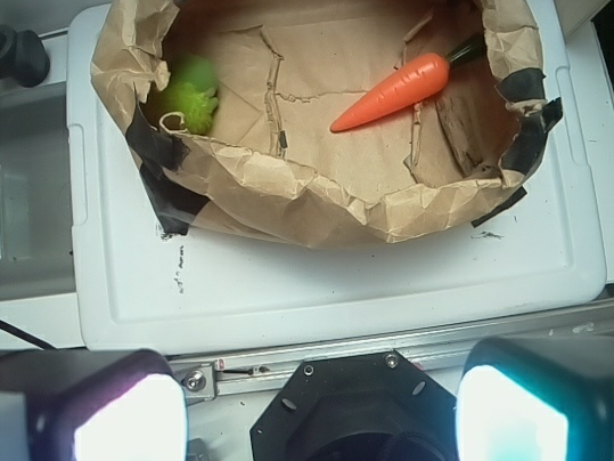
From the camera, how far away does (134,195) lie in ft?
1.024

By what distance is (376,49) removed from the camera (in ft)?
1.021

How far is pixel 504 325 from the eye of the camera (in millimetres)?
302

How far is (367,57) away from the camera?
0.311m

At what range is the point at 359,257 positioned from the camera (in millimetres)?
306

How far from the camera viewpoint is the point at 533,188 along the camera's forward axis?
31.2cm

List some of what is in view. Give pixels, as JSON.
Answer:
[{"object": "fuzzy green toy", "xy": [191, 97]}, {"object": "paper bag", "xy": [303, 204]}, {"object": "carrot", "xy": [391, 92]}]

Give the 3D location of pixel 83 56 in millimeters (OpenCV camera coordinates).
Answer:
(-200, -156, 325)

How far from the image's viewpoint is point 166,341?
0.300 metres

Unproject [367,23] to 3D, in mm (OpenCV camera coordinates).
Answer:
(51, -174, 313)

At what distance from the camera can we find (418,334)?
0.984ft
